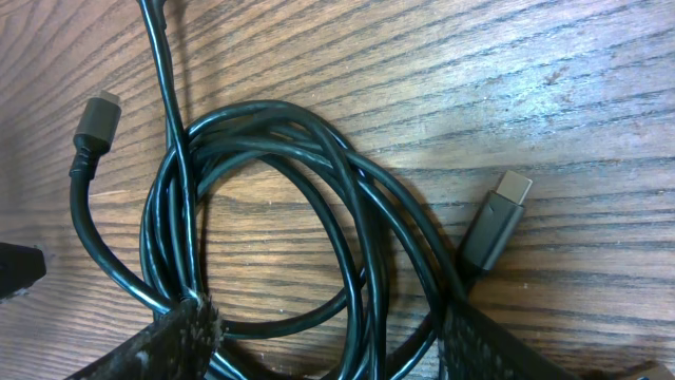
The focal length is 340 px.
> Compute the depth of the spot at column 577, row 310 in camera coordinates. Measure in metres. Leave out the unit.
0.094
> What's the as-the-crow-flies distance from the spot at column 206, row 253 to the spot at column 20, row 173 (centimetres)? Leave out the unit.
15.4
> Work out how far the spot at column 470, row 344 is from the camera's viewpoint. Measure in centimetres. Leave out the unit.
7.7
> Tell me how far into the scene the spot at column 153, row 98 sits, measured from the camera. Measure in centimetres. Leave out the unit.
16.1
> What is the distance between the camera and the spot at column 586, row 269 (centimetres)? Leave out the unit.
9.3
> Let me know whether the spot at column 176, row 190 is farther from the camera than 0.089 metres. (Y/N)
Y
